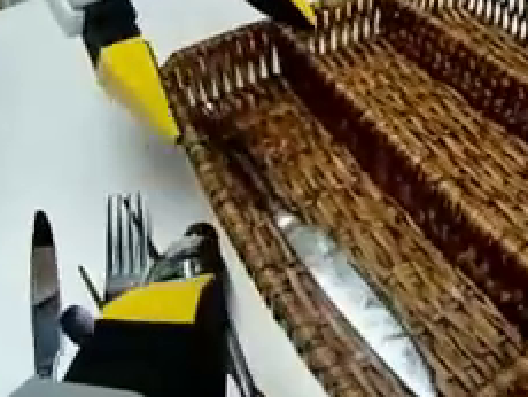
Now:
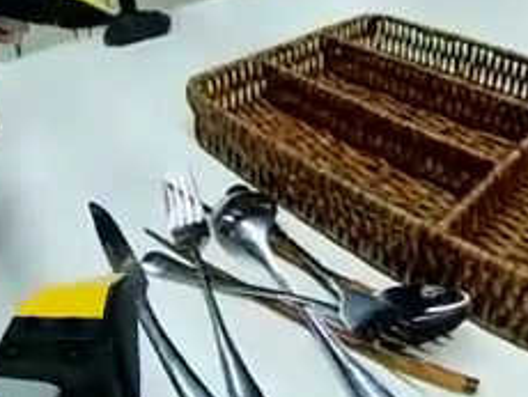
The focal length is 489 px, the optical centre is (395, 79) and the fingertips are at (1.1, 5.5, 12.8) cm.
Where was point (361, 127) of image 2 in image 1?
[386, 166]
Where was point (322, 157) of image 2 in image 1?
[325, 197]
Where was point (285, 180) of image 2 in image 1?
[239, 249]
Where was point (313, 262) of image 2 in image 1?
[250, 382]
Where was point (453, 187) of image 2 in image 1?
[500, 298]
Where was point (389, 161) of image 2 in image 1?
[418, 226]
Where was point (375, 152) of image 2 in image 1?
[402, 205]
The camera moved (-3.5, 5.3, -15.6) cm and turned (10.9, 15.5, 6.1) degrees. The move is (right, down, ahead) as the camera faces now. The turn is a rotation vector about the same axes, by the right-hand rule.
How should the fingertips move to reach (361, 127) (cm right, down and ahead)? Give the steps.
Same point in image 1: (386, 166)
Lens distortion: small
Corrected for the turn = (386, 166) rotated by (-10.9, -15.5, -6.1) degrees = (261, 281)
Shift in y = 281 − 127 = 154 px
Pixels from centre = 281 − 79 = 202 px
Depth = (focal length × move down − pixels from centre × move ahead) ÷ shift = (489 × 5.3 − 202 × (-15.6)) ÷ 154 = (2591.7 − (-3151.2)) ÷ 154 = 5742.9 ÷ 154 = 37.3 cm
Right of the camera = (x − centre x) × depth ÷ focal length = (361 − 395) × 37.3 ÷ 489 = -2.6 cm
Down from the camera = (y − centre y) × depth ÷ focal length = (127 − 79) × 37.3 ÷ 489 = 3.7 cm
Offset = (right, down, depth) − fingertips = (-2.6, 3.7, 37.3) − (1.1, 5.5, 12.8) = (-3.7, -1.8, 24.5) cm
Would closing now pinch that exact spot? no
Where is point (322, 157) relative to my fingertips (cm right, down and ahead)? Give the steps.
Same point in image 1: (325, 197)
Lens distortion: small
Corrected for the turn = (325, 197) rotated by (-10.9, -15.5, -6.1) degrees = (191, 332)
Shift in y = 332 − 157 = 175 px
Pixels from centre = 332 − 79 = 253 px
Depth = (focal length × move down − pixels from centre × move ahead) ÷ shift = (489 × 5.3 − 253 × (-15.6)) ÷ 175 = (2591.7 − (-3946.8)) ÷ 175 = 6538.5 ÷ 175 = 37.4 cm
Right of the camera ≈ -5.7 cm
Down from the camera ≈ 6.1 cm
Offset = (right, down, depth) − fingertips = (-5.7, 6.1, 37.4) − (1.1, 5.5, 12.8) = (-6.8, 0.6, 24.6) cm
Would closing now pinch that exact spot? no
